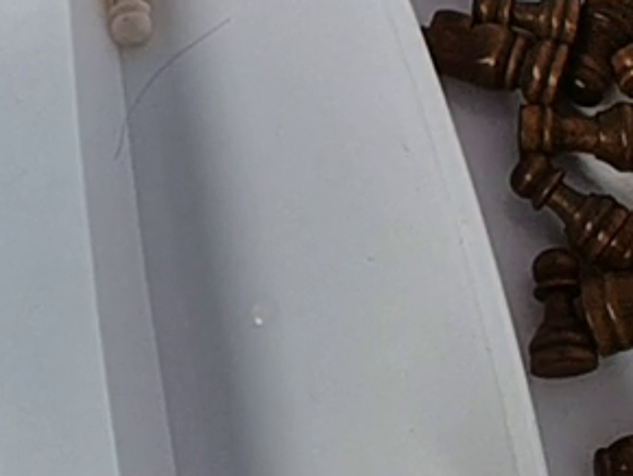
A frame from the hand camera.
Question: Estimate the distance between the camera and pixel (435, 311). In centimetres, please. A rough figure will do. Answer in a sentence.
Answer: It's roughly 17 centimetres from the lens.

Question: What depth does the camera see pixel (199, 463) at (centimetres)? A rough figure will do. Tell me briefly.
Answer: Depth: 17 centimetres.

Question: Is pixel (311, 319) at less than 8 centimetres from the camera? (Y/N)
Answer: N

Question: Give an estimate of the distance between pixel (199, 463) and pixel (496, 204). In centimetres, please. A rough figure will do. Answer in a sentence.
Answer: My estimate is 9 centimetres.

Question: Guess how far pixel (99, 208) is from the lens. In centimetres, please. A rough figure will do. Answer in a sentence.
Answer: Pixel (99, 208) sits about 17 centimetres away.

